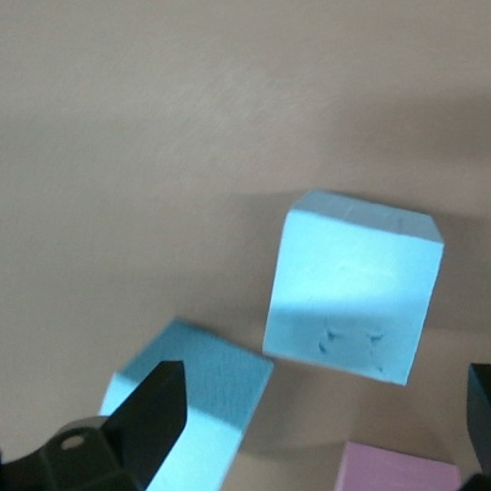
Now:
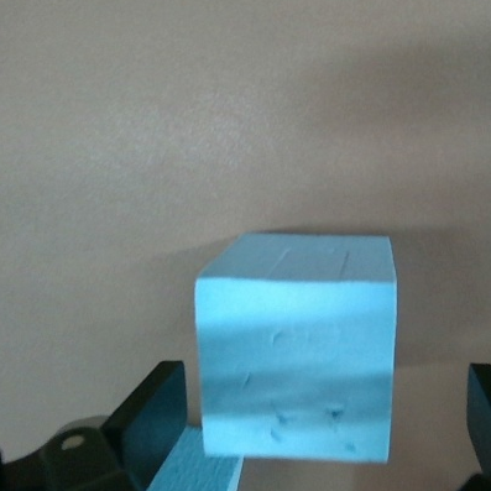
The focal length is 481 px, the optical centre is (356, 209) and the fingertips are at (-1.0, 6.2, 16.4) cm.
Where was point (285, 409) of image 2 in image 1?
[334, 328]
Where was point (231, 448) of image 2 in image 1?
[285, 350]
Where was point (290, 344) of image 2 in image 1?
[350, 276]
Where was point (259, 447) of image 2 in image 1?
[307, 354]
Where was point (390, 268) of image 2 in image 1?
[437, 235]
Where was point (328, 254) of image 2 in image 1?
[384, 216]
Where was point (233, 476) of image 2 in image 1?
[260, 388]
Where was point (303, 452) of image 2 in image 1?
[341, 364]
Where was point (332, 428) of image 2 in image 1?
[368, 350]
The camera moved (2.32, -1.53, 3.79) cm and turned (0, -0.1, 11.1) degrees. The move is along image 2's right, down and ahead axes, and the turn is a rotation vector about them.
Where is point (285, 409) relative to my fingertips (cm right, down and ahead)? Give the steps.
Same point in image 1: (334, 328)
Lens distortion: small
Without the rotation = (334, 328) rotated by (0, 0.1, -11.1) degrees = (358, 330)
Parallax in y = 330 - 409 = -79 px
Pixels from centre = 330 - 209 = 121 px
Depth = (focal length * move down - pixels from centre * move ahead) / parallax = (481 * (-1.53) - 121 * 3.79) / (-79) = (-735.93 - 458.59) / (-79) = -1194.52 / (-79) = 15.1 cm
Right of the camera = (x - centre x) * depth / focal length = (285 - 356) * 15.1 / 481 = -2.2 cm
Down from the camera = (y - centre y) * depth / focal length = (409 - 209) * 15.1 / 481 = 6.3 cm
Offset = (right, down, depth) - fingertips = (-2.2, 6.3, 15.1) - (-1.0, 6.2, 16.4) = (-1.2, 0.1, -1.3) cm
Would closing now pinch that exact spot? yes
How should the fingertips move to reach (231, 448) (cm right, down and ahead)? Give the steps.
Same point in image 1: (285, 350)
Lens distortion: small
Without the rotation = (285, 350) rotated by (0, 0.1, -11.1) degrees = (314, 361)
Parallax in y = 361 - 448 = -87 px
Pixels from centre = 361 - 209 = 152 px
Depth = (focal length * move down - pixels from centre * move ahead) / parallax = (481 * (-1.53) - 152 * 3.79) / (-87) = (-735.93 - 576.08) / (-87) = -1312.01 / (-87) = 15.1 cm
Right of the camera = (x - centre x) * depth / focal length = (231 - 356) * 15.1 / 481 = -3.9 cm
Down from the camera = (y - centre y) * depth / focal length = (448 - 209) * 15.1 / 481 = 7.5 cm
Offset = (right, down, depth) - fingertips = (-3.9, 7.5, 15.1) - (-1.0, 6.2, 16.4) = (-2.9, 1.3, -1.3) cm
Would closing now pinch that exact spot? maybe
